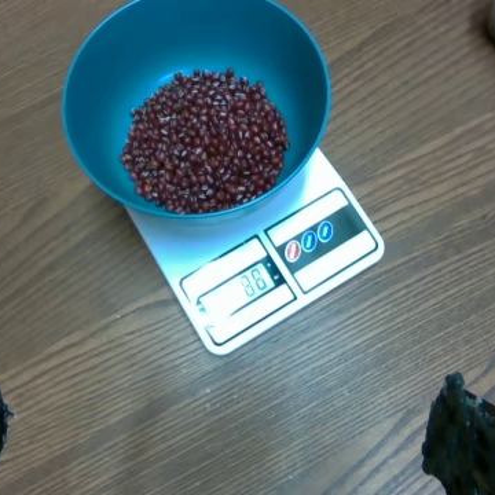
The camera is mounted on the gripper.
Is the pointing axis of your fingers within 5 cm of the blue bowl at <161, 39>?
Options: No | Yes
No
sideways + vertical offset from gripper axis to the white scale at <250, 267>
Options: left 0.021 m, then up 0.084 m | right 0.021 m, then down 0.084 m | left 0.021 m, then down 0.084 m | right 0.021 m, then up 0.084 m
right 0.021 m, then down 0.084 m
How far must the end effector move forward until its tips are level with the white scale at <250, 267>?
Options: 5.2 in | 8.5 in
8.5 in
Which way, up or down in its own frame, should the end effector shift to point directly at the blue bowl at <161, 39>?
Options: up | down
up
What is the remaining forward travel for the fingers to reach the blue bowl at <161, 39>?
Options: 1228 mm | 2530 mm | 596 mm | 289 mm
289 mm
